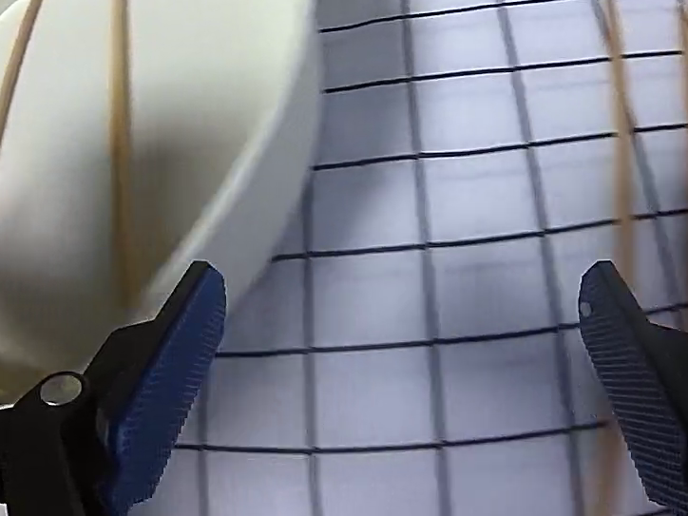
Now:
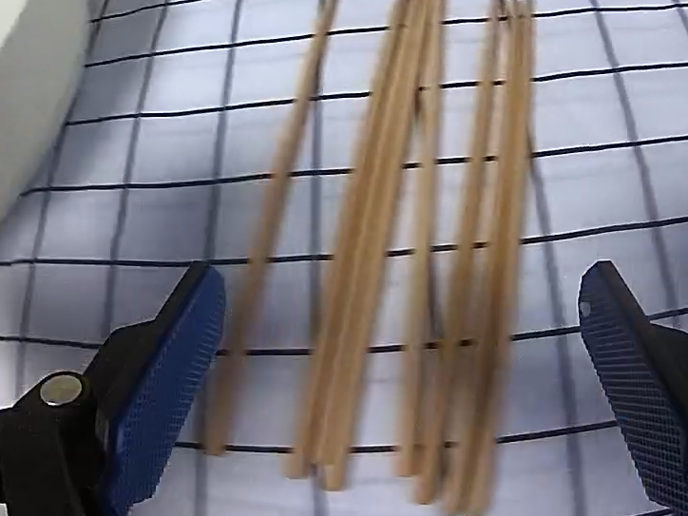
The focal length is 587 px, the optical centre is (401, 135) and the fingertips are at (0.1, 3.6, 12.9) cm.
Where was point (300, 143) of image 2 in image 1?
[632, 182]
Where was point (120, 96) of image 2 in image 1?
[384, 131]
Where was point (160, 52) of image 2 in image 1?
[420, 76]
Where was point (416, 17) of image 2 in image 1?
out of view
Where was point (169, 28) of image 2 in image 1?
[421, 47]
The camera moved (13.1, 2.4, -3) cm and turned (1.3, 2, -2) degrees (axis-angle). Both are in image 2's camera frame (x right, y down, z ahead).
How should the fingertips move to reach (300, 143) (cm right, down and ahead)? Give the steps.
Same point in image 1: (632, 182)
Lens distortion: small
Corrected for the turn = (632, 182) rotated by (-1.3, -2, 2) degrees = (607, 202)
Parallax in x = 607 − 300 = 307 px
Pixels from centre = 607 − 401 = 206 px
Depth = (focal length × move right − pixels from centre × move ahead) ÷ parallax = (587 × 13.1 − 206 × (-3)) ÷ 307 = (7689.7 − (-618)) ÷ 307 = 8307.7 ÷ 307 = 27.1 cm
Right of the camera = (x − centre x) × depth ÷ focal length = (300 − 401) × 27.1 ÷ 587 = -4.7 cm
Down from the camera = (y − centre y) × depth ÷ focal length = (143 − 135) × 27.1 ÷ 587 = 0.4 cm
From the fingertips = (right, down, depth) − fingertips = (-4.7, 0.4, 27.1) − (0.1, 3.6, 12.9) = (-4.8, -3.2, 14.2) cm
Is that point where the fingertips would close? no
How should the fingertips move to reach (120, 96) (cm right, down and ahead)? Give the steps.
Same point in image 1: (384, 131)
Lens distortion: too large to triangulate
Depth ≈ 28.4 cm
Right of the camera ≈ -14.9 cm
Down from the camera ≈ -2.1 cm
From the fingertips = (right, down, depth) − fingertips = (-14.9, -2.1, 28.4) − (0.1, 3.6, 12.9) = (-15.0, -5.7, 15.5) cm
Is that point where the fingertips would close? no
